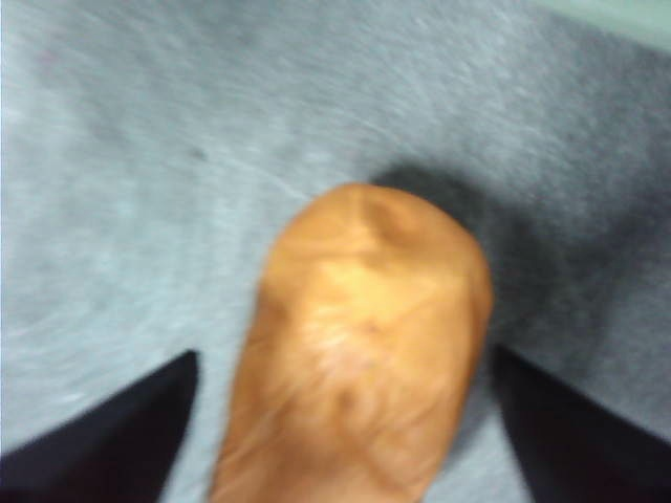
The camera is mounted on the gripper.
Question: Please report the distance between the lens and the orange-brown potato at [362, 346].
[A] 135 mm [B] 87 mm [C] 56 mm [D] 209 mm
Answer: B

Question: checking depth order, pixel [249, 415] or pixel [499, 25] nearer the camera?
[A] pixel [499, 25] [B] pixel [249, 415]
Answer: B

Question: Say which is nearer to the lens: pixel [592, 463] or pixel [523, 472].
[A] pixel [523, 472] [B] pixel [592, 463]
Answer: B

Question: What's the z-distance of pixel [485, 460] from the camera?
[A] 63 mm [B] 129 mm [C] 262 mm
Answer: B

